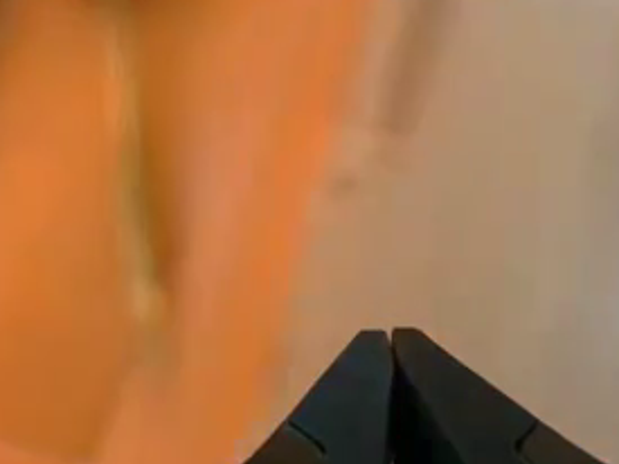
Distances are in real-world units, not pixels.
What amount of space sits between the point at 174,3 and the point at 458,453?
0.175m

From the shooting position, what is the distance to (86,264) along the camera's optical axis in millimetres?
186

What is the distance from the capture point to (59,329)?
7.12 inches

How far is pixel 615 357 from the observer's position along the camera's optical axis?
0.510 feet

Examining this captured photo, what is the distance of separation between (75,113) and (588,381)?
0.149 m

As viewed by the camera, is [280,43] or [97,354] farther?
[280,43]

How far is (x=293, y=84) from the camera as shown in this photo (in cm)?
19.4

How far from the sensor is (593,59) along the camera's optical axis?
0.183 metres

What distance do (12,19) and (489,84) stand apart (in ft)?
0.463

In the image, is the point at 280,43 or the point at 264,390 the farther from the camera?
the point at 280,43

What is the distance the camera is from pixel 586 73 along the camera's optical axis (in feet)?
0.598

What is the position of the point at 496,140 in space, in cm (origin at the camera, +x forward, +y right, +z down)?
(18.0, 4.6, -2.3)

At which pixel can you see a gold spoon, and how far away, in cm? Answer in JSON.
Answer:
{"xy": [122, 75], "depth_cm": 20.6}

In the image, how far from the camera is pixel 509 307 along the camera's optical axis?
0.164 meters

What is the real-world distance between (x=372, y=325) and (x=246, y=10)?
9.8cm

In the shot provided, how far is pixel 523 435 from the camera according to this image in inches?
2.78

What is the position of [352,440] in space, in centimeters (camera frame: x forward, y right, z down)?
(7.0, 0.4, 2.0)
